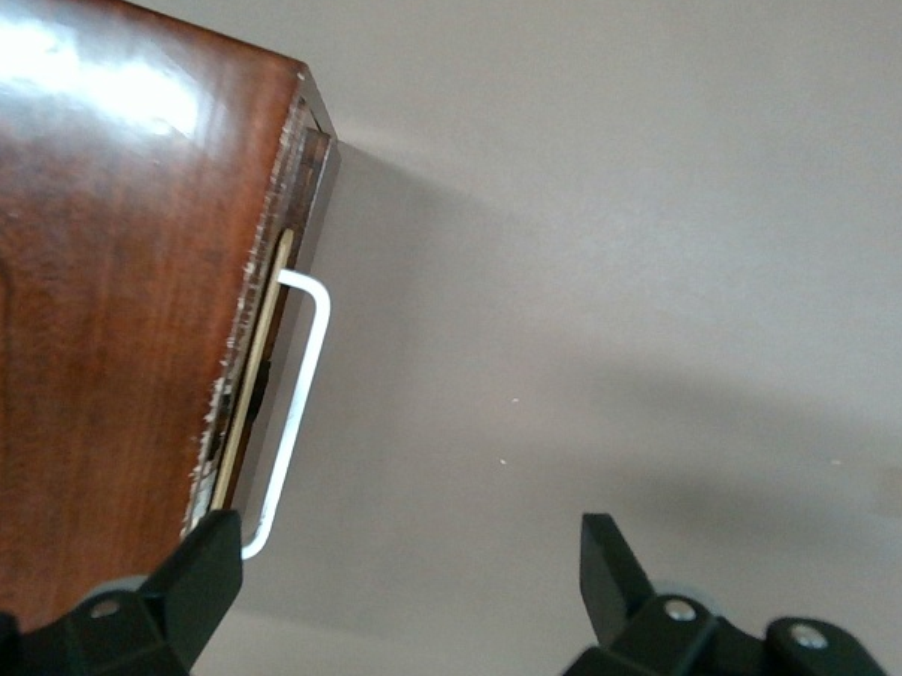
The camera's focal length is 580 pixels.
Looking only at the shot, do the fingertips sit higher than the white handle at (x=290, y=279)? no
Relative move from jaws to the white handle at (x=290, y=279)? 7.2 centimeters to the left, 7.3 centimeters up, 14.7 centimeters forward
